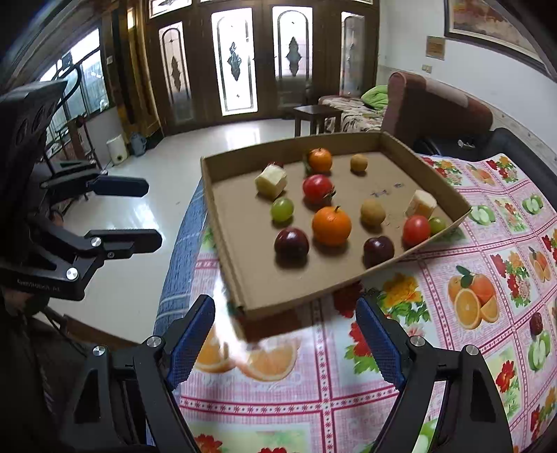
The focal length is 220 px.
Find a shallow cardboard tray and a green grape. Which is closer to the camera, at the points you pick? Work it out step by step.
Shallow cardboard tray: at (265, 288), depth ≈ 17.4 cm
Green grape: at (283, 206), depth ≈ 20.9 cm
Depths: 17.4 < 20.9
Closer: shallow cardboard tray
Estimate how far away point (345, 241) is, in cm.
20.4
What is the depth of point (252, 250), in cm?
19.8
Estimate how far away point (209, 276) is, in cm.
18.1
